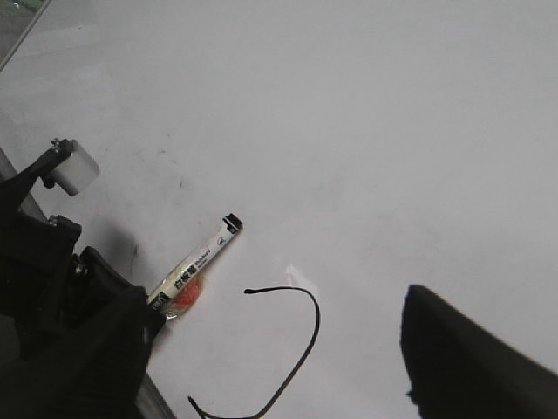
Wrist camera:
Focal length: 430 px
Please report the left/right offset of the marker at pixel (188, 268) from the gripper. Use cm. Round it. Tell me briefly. Just about 7 cm left.
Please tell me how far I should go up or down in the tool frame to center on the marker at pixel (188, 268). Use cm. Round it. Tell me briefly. It's 9 cm down.
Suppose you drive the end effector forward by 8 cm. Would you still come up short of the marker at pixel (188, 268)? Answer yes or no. Yes.
